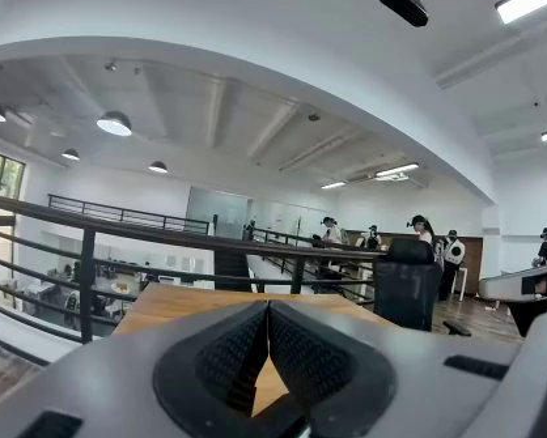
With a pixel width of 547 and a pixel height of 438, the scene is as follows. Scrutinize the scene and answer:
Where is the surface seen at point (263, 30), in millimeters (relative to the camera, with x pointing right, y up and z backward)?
(-64, 1433, -1136)

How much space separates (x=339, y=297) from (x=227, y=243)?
2.307 feet

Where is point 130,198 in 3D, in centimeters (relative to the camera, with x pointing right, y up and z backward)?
(-449.2, 60.9, -535.0)

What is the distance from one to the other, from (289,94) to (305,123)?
3.128 m

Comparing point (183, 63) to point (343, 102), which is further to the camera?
point (343, 102)

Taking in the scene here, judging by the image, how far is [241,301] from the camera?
0.813 metres

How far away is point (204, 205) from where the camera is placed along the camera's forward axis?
6.259m

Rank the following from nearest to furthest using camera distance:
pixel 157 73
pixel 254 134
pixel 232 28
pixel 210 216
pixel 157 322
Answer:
pixel 157 322 → pixel 232 28 → pixel 157 73 → pixel 254 134 → pixel 210 216

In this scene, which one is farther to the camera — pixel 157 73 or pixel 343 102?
pixel 157 73

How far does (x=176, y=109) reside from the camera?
4.036 metres

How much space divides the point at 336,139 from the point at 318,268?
3086mm

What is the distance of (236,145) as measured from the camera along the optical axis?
19.189 ft

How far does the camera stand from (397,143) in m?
1.828

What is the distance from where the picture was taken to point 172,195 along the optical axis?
586.0 cm

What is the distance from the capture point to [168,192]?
5817 millimetres

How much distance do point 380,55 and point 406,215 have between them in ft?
14.918

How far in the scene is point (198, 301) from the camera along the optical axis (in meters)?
0.722

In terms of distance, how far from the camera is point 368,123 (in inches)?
63.01

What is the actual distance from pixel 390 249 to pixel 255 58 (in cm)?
163.1

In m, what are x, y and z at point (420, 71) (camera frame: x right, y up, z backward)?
(2.010, 1.951, -1.898)

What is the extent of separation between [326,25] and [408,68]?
127.3cm

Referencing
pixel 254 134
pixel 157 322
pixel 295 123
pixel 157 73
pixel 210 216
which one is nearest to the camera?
pixel 157 322
